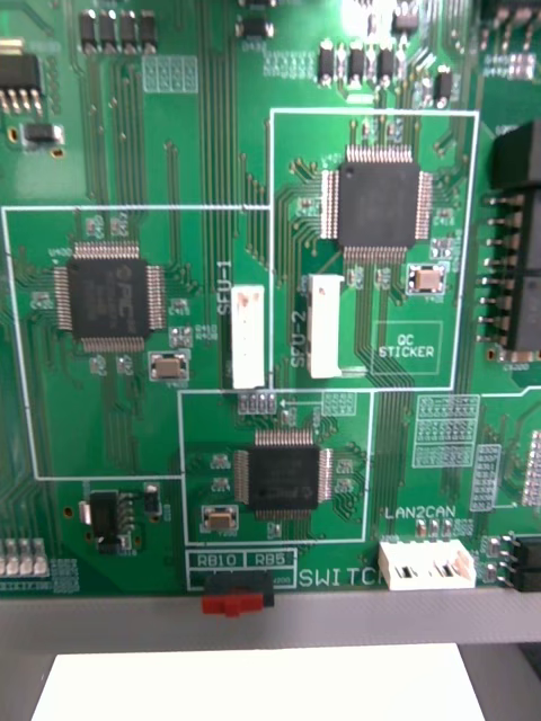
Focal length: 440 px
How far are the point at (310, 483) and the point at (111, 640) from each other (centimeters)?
Approximately 4.0 centimetres.

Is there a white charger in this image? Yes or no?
No.

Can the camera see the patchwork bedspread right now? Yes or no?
No.

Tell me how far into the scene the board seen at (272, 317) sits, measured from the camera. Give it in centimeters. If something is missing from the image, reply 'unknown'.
Approximately 5.7 centimetres.

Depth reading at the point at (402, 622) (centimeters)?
Approximately 6.9 centimetres.

